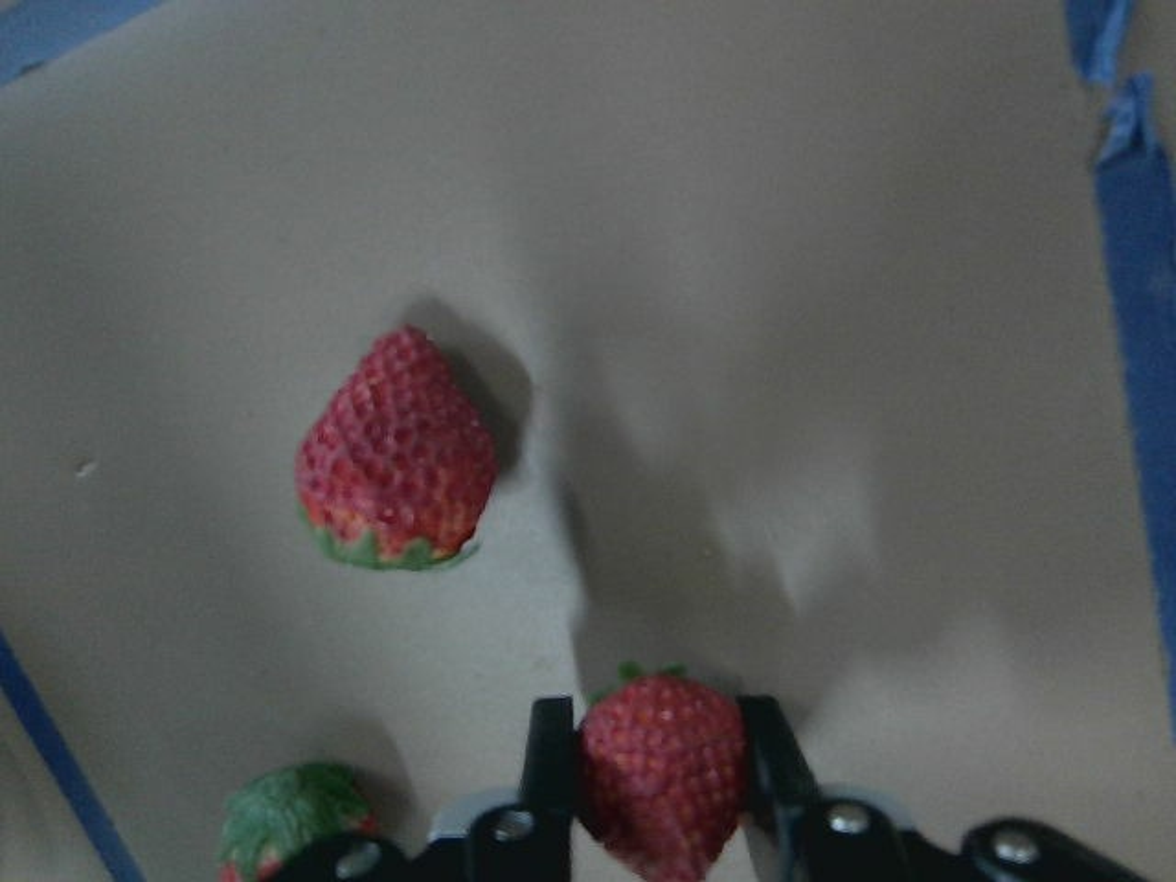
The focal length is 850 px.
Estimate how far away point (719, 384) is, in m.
0.137
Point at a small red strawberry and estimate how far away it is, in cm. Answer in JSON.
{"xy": [394, 467], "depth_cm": 12.7}
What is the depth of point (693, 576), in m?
0.149
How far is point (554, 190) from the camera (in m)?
0.132
